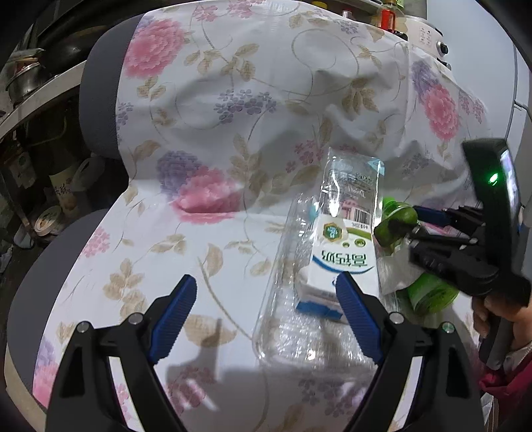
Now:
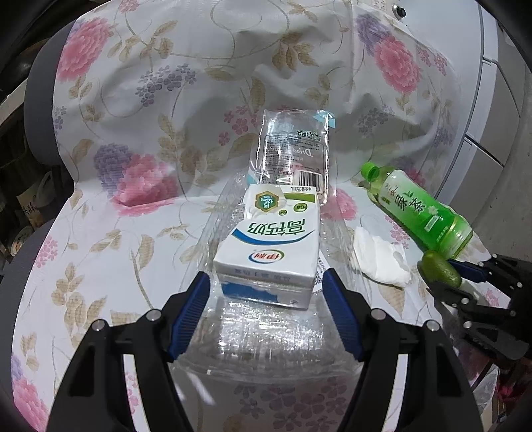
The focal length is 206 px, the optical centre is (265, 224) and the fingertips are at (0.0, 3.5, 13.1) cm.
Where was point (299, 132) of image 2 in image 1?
[357, 174]
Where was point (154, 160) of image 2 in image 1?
[223, 175]
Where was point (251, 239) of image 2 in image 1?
[326, 266]
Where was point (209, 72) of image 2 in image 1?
[289, 105]
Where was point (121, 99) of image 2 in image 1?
[197, 110]
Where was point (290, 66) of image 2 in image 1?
[356, 110]
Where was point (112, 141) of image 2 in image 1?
[181, 149]
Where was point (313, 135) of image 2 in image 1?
[367, 178]
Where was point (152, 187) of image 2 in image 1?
[217, 200]
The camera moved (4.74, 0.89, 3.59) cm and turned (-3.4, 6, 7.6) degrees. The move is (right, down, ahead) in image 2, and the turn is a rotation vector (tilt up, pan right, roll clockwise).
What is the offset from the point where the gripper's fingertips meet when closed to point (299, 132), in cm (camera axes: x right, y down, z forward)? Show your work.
Match in image 1: (357, 174)
Lens distortion: too large to triangulate
Depth ~ 22.8 cm
Right of the camera ~ 4.2 cm
Down from the camera ~ -11.1 cm
From the fingertips = (right, down, depth) - fingertips = (4.2, -11.1, 22.8) - (0.0, 3.5, 13.1) = (4.2, -14.6, 9.7) cm
Would closing now pinch that exact spot? no
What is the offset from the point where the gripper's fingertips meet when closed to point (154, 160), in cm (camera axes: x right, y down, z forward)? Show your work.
Match in image 1: (223, 175)
Lens distortion: too large to triangulate
Depth ~ 23.0 cm
Right of the camera ~ -14.4 cm
Down from the camera ~ -8.3 cm
From the fingertips = (right, down, depth) - fingertips = (-14.4, -8.3, 23.0) - (0.0, 3.5, 13.1) = (-14.4, -11.8, 9.9) cm
Would closing now pinch that exact spot? no
